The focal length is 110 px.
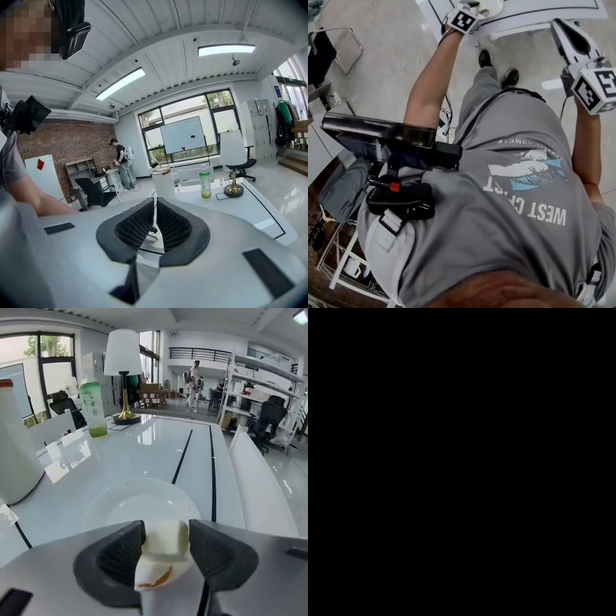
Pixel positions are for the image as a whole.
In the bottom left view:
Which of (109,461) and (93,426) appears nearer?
(109,461)

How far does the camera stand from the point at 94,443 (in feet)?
1.073

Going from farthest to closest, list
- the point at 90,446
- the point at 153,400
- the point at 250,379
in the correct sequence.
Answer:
the point at 153,400
the point at 250,379
the point at 90,446

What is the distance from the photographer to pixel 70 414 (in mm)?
581

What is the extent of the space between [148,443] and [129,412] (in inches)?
10.91

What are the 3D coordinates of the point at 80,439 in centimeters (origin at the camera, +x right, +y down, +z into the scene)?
(-24.9, -7.6, 36.0)

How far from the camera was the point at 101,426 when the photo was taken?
1.138ft

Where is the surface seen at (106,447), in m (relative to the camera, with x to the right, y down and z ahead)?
(-0.128, -0.039, 0.303)

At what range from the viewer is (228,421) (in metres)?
2.266

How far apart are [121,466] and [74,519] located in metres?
0.129

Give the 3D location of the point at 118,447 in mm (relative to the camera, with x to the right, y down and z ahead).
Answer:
(-95, -38, 300)

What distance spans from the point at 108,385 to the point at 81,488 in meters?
3.340

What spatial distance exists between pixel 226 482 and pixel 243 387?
2.903m

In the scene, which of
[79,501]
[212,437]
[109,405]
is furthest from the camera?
[109,405]

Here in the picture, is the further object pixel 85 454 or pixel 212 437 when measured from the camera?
pixel 212 437

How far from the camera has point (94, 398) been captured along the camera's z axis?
0.962 ft

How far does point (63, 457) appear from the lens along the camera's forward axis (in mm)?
270

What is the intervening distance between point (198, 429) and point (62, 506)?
45.7 centimetres

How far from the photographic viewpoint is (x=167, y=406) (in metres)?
4.206

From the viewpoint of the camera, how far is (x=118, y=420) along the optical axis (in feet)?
1.561

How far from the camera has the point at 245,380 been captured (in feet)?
6.619

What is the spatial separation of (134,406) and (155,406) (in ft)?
2.734
